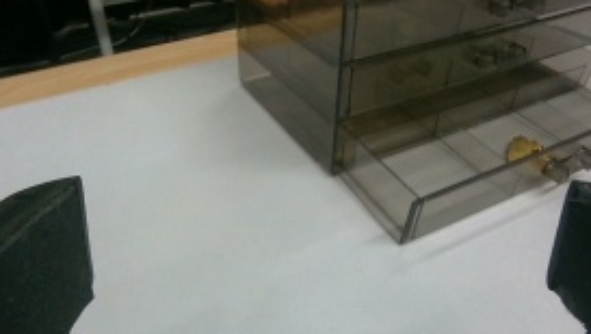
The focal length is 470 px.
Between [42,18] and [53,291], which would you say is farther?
[42,18]

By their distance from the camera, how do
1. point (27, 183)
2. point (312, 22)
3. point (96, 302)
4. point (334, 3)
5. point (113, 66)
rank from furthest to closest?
point (113, 66) → point (27, 183) → point (312, 22) → point (334, 3) → point (96, 302)

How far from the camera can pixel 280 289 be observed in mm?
219

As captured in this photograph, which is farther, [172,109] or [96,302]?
[172,109]

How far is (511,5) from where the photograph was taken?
280mm

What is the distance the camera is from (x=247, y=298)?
215mm

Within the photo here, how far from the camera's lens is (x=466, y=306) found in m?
0.214

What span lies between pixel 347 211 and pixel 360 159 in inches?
1.16

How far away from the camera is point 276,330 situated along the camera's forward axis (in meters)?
0.202

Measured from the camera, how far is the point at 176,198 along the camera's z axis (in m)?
0.266

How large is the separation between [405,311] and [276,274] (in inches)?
2.44

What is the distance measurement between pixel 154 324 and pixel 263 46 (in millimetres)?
190

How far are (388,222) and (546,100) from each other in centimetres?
18.9

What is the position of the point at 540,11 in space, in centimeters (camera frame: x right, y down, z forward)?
(15.0, -9.5, 29.7)

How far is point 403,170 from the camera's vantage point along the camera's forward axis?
0.944 ft

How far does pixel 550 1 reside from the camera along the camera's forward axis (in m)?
0.296

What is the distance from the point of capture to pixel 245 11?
32.1 centimetres

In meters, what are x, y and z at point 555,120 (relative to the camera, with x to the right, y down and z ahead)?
(0.181, -0.032, 0.335)

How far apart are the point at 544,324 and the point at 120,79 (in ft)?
1.192

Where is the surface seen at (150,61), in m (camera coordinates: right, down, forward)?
(-0.137, -0.099, 0.439)

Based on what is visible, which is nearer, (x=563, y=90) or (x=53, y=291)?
(x=53, y=291)

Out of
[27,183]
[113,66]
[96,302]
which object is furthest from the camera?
[113,66]

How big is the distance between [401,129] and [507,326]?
0.426ft
